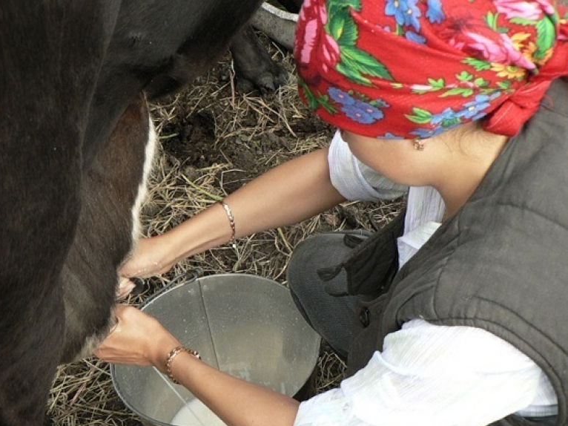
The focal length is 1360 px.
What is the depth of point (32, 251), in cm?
122.8
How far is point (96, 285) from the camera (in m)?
1.486
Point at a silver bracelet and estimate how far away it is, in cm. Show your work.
Location: (230, 223)
Edges: (225, 202), (234, 248)
Span in the image = sqrt((234 - 225)^2 + (248 - 202)^2) = 47 px
Physical span: about 6.0 cm
Distance = focal length * physical span / span in the image = 1360 * 6.0 / 47 = 173.6 cm
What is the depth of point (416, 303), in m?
1.309
